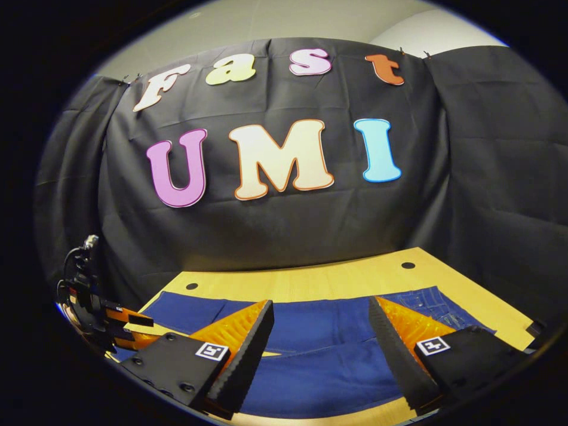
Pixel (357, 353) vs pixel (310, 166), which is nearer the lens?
Pixel (357, 353) is closest.
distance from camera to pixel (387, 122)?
It's roughly 60.5cm from the lens.
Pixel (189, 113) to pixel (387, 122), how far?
78.0cm
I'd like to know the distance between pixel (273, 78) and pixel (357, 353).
Close to 100.9cm.
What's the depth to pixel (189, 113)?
Around 57.9cm.
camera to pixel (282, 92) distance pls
Depth: 59.5cm.
